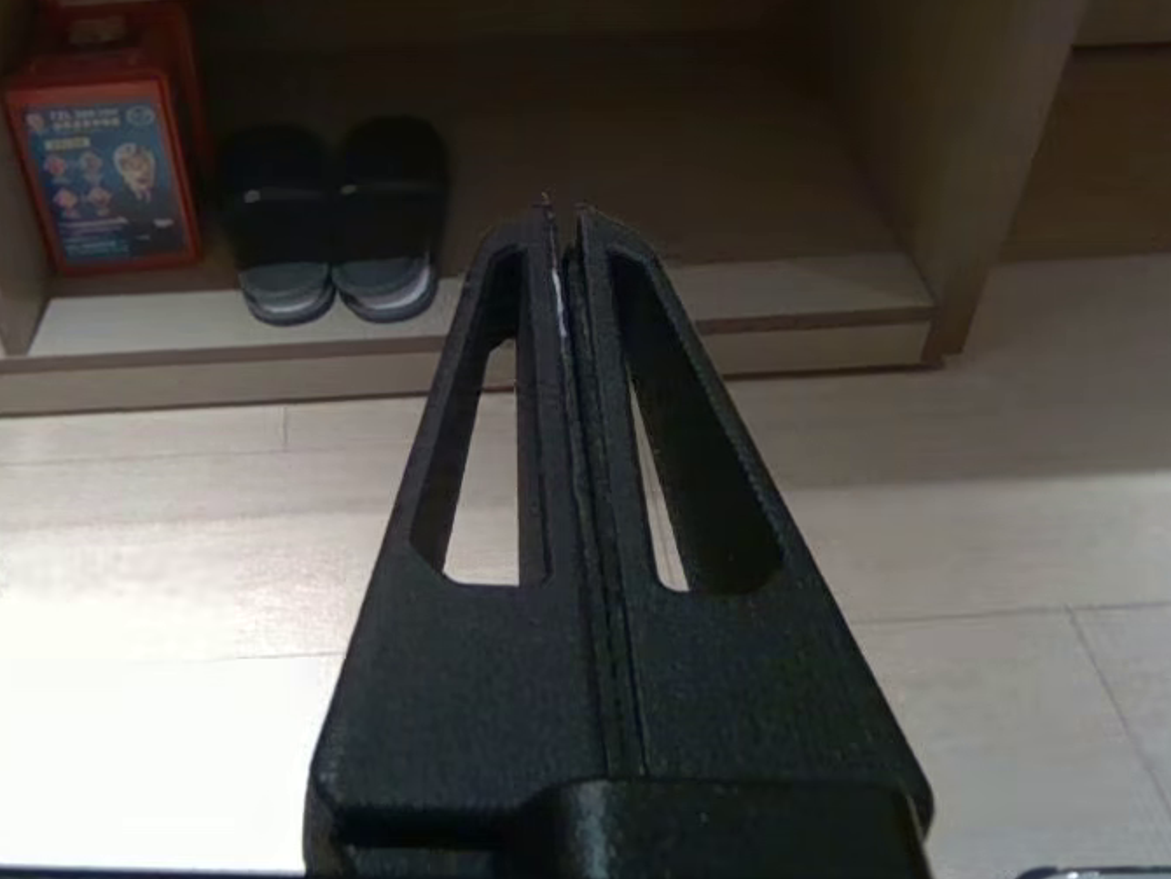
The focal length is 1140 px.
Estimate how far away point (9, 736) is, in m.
0.79
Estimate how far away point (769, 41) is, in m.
1.31
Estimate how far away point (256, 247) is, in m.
1.02
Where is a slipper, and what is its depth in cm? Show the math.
Position in the image: (392, 205)
Edge pixels: (337, 217), (443, 222)
Size in pixels = sqrt((443 - 337)^2 + (222 - 217)^2) = 106 px
Real size: about 9.7 cm
Distance = focal length * real size / size in pixels = 1140 * 9.7 / 106 = 104.3 cm
